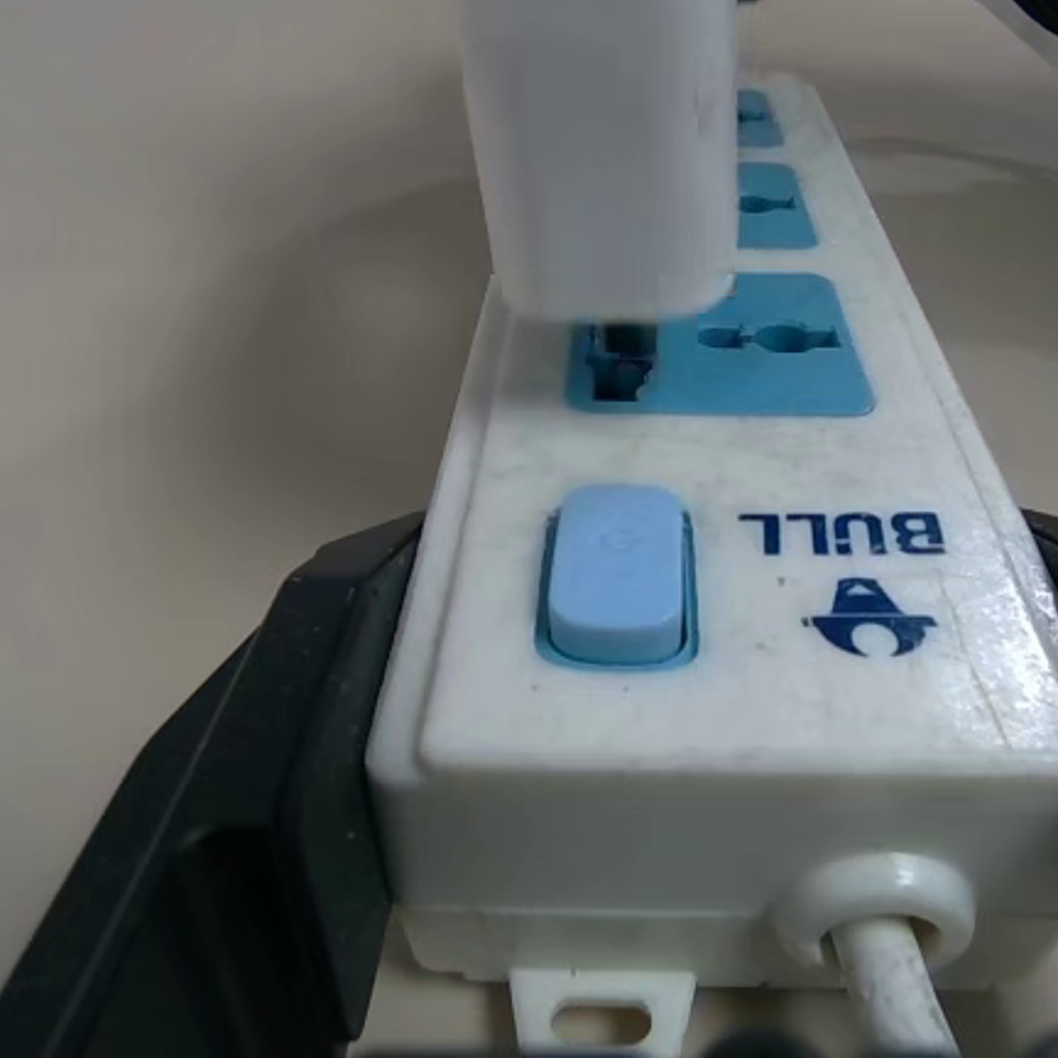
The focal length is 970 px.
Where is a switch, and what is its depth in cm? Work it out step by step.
Position in the image: (620, 574)
Edges: (550, 573), (684, 577)
Size in the image = sqrt((684 - 550)**2 + (577 - 573)**2) = 134 px
True size ~ 1.1 cm
Depth = focal length * true size / size in the image = 970 * 1.1 / 134 = 8.0 cm
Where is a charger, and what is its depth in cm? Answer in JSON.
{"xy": [584, 104], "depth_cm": 6.7}
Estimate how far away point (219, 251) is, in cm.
19.0
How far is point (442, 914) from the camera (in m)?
0.08
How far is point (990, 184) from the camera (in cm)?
24.8
